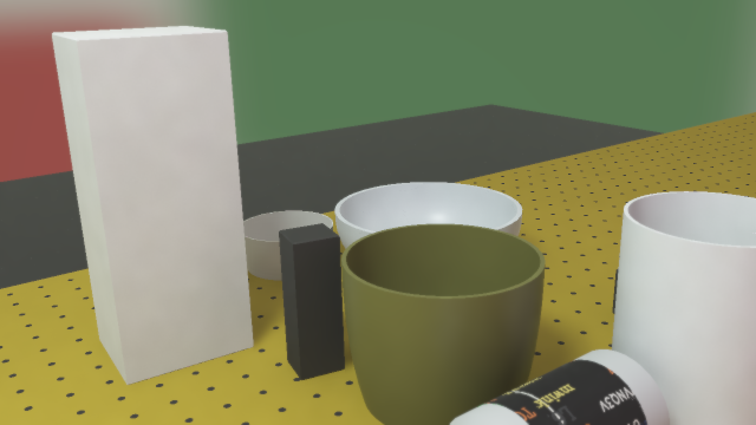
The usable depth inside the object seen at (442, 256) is 76 mm.
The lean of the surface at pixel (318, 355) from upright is 0°.
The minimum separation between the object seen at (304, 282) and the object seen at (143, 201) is 29 mm.
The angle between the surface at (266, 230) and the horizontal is 83°.
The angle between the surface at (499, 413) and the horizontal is 5°.
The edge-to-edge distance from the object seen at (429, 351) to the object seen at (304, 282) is 8 mm.
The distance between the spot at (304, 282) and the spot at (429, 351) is 89 mm.
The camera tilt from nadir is 72°.
